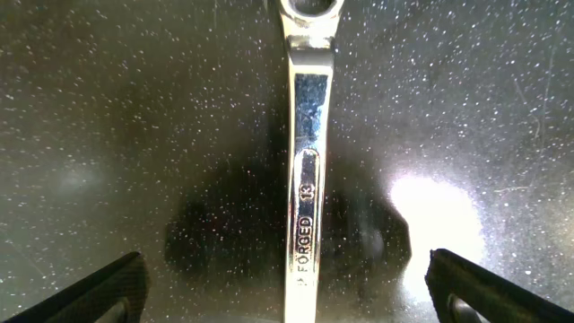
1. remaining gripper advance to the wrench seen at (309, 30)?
1.4 inches
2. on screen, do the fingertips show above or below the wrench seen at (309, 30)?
below
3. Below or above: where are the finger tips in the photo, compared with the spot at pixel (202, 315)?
above
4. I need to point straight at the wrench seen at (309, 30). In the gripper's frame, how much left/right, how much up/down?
0.3 inches to the right, 2.8 inches up
